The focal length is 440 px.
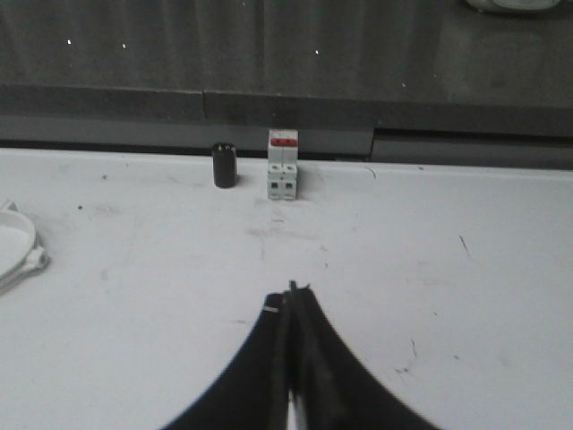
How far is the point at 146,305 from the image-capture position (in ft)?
1.354

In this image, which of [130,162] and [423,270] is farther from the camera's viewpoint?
[130,162]

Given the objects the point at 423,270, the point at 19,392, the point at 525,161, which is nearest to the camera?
the point at 19,392

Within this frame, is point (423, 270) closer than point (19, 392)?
No

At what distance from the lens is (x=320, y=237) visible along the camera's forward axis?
496mm

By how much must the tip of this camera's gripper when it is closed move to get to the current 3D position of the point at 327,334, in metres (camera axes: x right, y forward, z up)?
(0.006, -0.027, 0.006)

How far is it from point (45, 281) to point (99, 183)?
0.543 ft

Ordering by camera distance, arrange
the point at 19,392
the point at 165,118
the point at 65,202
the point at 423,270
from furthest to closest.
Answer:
1. the point at 165,118
2. the point at 65,202
3. the point at 423,270
4. the point at 19,392

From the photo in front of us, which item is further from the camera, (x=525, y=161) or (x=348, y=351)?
(x=525, y=161)

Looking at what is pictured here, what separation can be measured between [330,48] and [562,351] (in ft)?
1.701

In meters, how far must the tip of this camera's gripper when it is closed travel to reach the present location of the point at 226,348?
0.283

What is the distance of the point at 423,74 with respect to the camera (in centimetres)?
62.8

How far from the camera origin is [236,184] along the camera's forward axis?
57.2cm

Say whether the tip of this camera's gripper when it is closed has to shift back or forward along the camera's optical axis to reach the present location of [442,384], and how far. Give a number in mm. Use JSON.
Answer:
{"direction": "forward", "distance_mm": 243}

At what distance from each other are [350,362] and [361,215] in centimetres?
45.8

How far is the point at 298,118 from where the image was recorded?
578 mm

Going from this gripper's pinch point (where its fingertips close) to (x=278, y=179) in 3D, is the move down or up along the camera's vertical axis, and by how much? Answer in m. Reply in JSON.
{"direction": "up", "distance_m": 0.062}

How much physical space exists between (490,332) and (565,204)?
25.9 cm

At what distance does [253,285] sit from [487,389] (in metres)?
0.220

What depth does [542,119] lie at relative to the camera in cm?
56.1

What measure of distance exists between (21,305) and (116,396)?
0.142 metres

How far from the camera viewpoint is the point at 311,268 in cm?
45.8

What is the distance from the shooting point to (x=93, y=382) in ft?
1.150

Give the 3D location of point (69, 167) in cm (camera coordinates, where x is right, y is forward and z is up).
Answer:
(-28.3, 58.7, 4.8)

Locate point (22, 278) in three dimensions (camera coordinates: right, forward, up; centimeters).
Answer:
(-25.5, 43.4, -7.2)

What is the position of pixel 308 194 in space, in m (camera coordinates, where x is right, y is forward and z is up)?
(0.032, 0.560, 0.012)

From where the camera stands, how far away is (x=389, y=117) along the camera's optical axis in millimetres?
570
